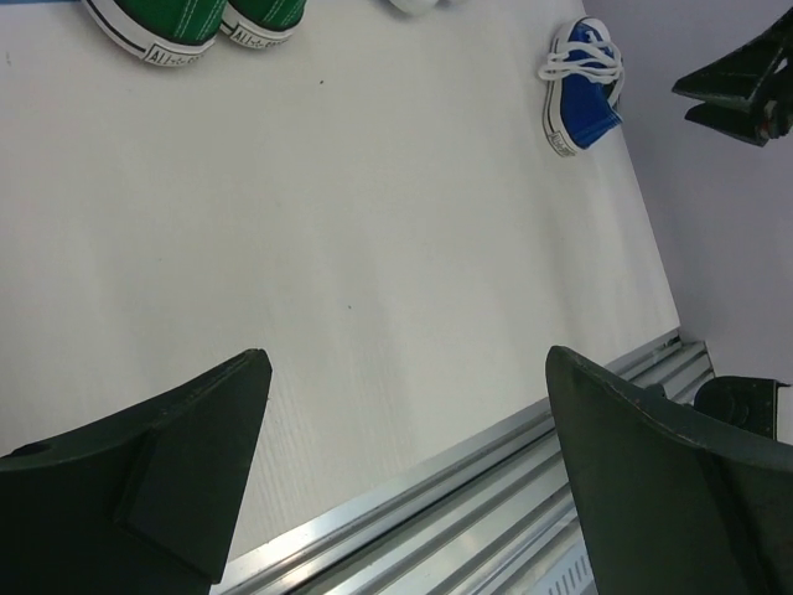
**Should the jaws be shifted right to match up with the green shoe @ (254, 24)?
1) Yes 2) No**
2)

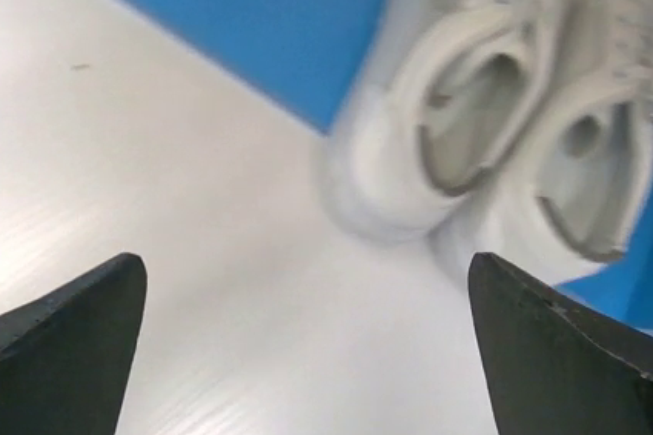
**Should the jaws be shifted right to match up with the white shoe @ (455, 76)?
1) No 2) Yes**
2)

